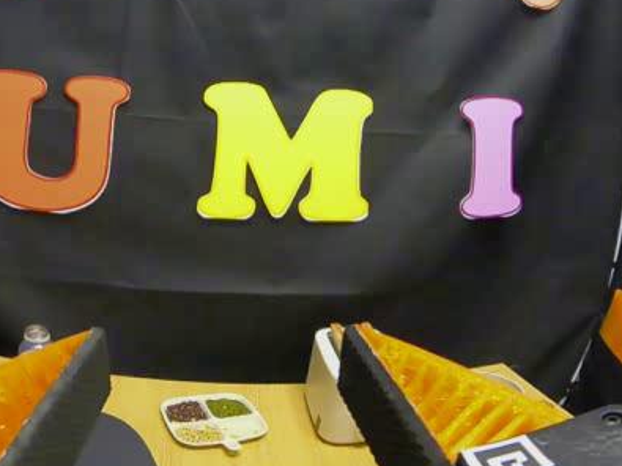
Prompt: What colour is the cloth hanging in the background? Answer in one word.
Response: Black

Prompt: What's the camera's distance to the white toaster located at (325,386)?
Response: Around 72.5 cm.

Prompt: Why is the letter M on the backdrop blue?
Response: The letter M is yellow, not blue.

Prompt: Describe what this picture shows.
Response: Orange and black gripper fingers reach over a wooden table holding a white toaster with bread in it and a divided white dish of beans or grains, with colourful letters U, M and I on the cloth behind.

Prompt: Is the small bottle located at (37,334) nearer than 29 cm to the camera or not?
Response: No.

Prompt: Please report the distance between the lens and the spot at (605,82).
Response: Around 97.5 cm.

